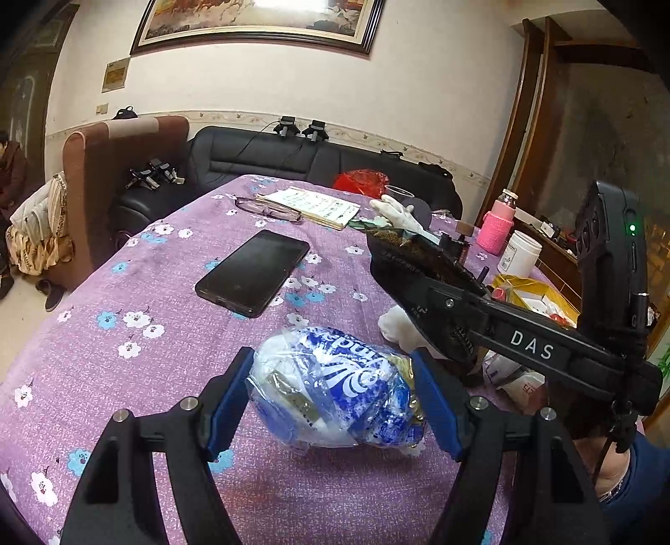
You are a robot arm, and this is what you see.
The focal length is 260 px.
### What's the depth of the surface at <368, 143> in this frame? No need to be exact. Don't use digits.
One hundred fifty-seven centimetres.

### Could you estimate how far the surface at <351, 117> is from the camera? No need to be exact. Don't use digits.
One hundred forty-seven centimetres.

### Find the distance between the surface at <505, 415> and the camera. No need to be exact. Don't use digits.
Six centimetres.

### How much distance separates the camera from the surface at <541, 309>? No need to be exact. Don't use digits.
Forty-one centimetres.

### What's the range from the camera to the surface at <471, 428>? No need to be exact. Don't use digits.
Six centimetres.

